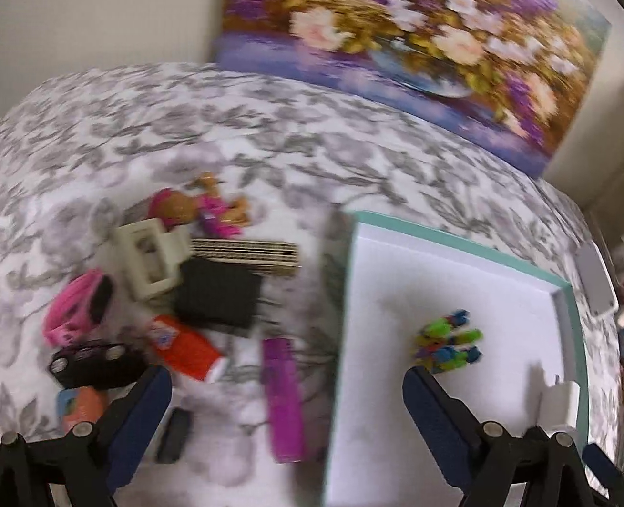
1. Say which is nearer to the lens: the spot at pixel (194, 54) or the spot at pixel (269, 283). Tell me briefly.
The spot at pixel (269, 283) is nearer.
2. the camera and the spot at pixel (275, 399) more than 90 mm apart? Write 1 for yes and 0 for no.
1
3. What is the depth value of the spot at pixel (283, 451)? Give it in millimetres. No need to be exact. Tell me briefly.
Approximately 144 mm.
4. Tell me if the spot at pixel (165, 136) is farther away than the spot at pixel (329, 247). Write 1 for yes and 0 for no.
1
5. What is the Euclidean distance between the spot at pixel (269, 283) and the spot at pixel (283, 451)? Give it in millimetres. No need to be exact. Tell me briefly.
About 117 mm apart.
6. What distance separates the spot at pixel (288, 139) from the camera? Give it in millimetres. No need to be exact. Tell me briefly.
It's 290 mm away.
